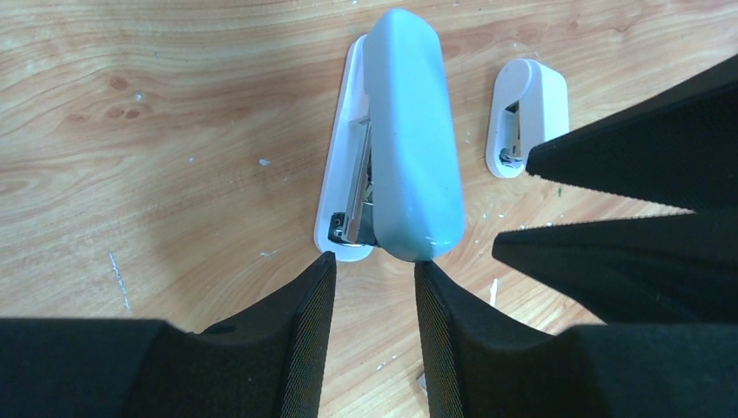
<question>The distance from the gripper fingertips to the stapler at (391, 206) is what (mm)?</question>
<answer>It's 35mm.</answer>
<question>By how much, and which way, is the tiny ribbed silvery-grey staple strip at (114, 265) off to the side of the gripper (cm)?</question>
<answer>It's 9.6cm left.</answer>
